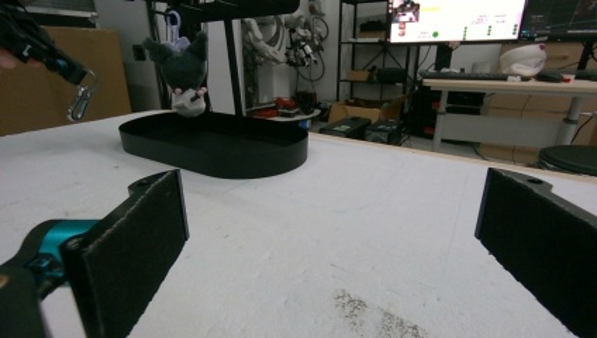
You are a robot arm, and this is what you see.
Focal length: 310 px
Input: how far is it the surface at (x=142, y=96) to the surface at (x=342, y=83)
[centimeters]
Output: 202.7 centimeters.
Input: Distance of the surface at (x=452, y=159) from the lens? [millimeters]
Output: 390 millimeters.
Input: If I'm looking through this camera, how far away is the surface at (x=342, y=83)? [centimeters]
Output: 314.5 centimeters.
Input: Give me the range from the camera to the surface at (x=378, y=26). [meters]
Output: 2.820 meters.
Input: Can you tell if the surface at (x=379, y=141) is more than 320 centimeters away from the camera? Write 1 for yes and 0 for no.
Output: 0
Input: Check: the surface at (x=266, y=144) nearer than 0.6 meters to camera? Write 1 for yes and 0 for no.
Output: 1
